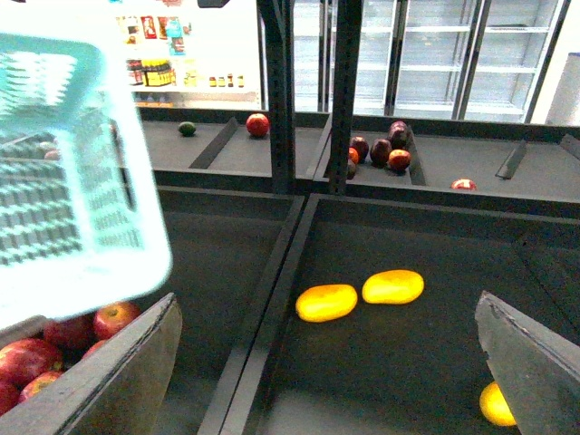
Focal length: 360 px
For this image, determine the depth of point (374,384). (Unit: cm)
54.8 cm

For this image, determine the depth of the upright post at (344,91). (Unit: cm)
81.8 cm

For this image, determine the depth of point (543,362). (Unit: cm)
7.6 cm

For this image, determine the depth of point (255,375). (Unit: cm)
49.4 cm

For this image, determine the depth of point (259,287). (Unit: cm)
66.1 cm

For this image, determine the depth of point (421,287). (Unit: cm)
69.0 cm

